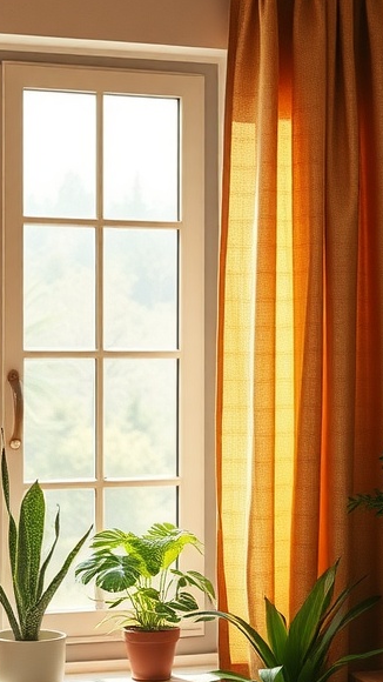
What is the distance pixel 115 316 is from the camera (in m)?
4.25

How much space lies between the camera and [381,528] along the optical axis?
4.11 meters

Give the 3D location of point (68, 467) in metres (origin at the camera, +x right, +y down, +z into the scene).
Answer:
(-0.37, 0.38, 4.18)

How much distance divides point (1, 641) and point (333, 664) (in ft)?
3.15

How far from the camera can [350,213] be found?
4099mm

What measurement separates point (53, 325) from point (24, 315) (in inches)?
3.7

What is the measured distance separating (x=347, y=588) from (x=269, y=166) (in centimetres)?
123

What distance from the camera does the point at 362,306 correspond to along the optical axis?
423 cm

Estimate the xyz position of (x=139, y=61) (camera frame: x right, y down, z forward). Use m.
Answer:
(-0.16, -0.84, 4.27)

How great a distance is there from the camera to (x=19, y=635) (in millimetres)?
3837

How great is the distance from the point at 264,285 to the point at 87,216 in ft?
1.97

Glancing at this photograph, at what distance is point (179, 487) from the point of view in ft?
14.0

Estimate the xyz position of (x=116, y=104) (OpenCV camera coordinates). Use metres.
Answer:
(-0.22, -0.71, 4.25)

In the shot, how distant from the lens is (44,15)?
157 inches

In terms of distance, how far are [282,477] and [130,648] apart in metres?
0.66

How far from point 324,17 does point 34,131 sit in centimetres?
91

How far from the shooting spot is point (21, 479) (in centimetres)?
410

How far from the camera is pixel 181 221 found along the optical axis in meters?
4.30
